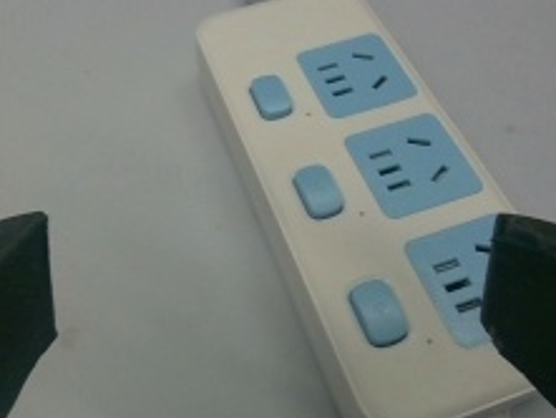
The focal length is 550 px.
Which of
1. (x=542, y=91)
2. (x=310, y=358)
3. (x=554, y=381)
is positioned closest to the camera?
(x=554, y=381)

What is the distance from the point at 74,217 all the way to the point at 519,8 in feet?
0.74

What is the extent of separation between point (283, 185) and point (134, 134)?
79mm

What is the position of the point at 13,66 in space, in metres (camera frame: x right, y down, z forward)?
(-0.122, -0.066, 0.241)

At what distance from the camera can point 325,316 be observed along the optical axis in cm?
15.6

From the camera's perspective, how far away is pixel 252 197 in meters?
0.20

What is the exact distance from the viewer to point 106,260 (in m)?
0.19

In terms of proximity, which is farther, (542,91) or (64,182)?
(542,91)

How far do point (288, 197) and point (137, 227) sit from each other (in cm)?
6.1

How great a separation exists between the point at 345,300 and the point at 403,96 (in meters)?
0.08

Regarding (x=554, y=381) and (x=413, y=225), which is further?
(x=413, y=225)

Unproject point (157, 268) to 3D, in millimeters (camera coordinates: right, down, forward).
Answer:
(-43, 21, 192)

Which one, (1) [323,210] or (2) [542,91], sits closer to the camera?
(1) [323,210]

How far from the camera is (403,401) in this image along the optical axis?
14.6 centimetres

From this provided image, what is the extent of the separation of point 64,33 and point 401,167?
173mm

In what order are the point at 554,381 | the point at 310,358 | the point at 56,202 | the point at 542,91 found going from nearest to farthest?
the point at 554,381 < the point at 310,358 < the point at 56,202 < the point at 542,91

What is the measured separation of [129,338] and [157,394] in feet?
0.07

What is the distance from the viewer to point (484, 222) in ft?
0.57

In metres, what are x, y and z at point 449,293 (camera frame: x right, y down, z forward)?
(0.048, 0.024, 0.161)

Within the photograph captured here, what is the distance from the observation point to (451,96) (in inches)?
9.46

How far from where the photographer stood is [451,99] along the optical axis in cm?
23.9

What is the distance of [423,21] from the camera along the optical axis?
0.26 meters

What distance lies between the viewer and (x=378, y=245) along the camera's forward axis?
0.552ft
